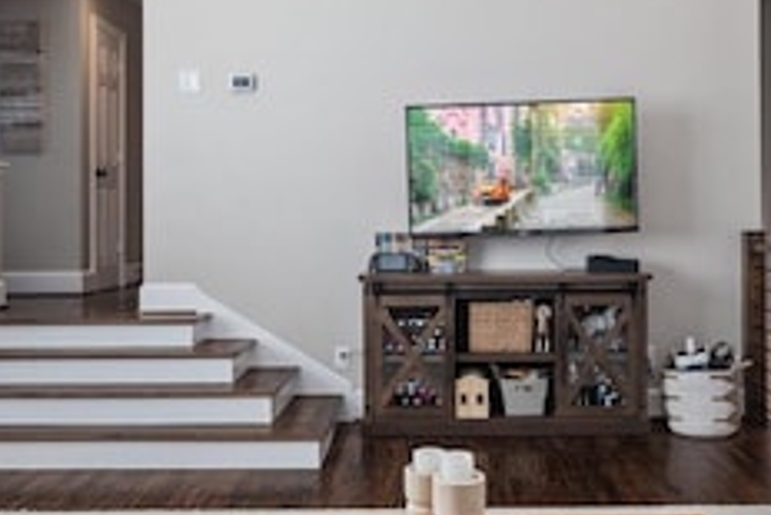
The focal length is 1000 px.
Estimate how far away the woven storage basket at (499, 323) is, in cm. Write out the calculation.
Edge pixels: (466, 326), (533, 326)
True span ≈ 34.4 cm
Span in pixels = 533 − 466 = 67 px
Depth = focal length × true span ÷ span in pixels = 1000 × 34.4 ÷ 67 = 513.4 cm
